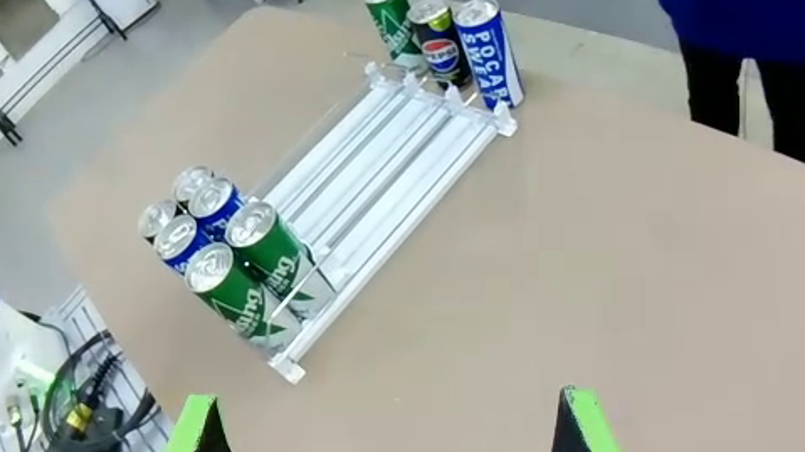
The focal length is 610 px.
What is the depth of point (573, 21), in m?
2.147
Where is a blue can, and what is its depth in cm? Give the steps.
Location: (219, 200)
Edges: (202, 230), (229, 180)
Apparent size = sqrt((229 - 202)**2 + (230 - 180)**2) = 57 px
Real size ~ 5.7 cm
Depth = focal length * real size / apparent size = 610 * 5.7 / 57 = 61.0 cm
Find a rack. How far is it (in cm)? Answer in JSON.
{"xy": [390, 155], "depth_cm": 73.0}
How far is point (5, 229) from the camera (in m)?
2.876
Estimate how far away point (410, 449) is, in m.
0.502
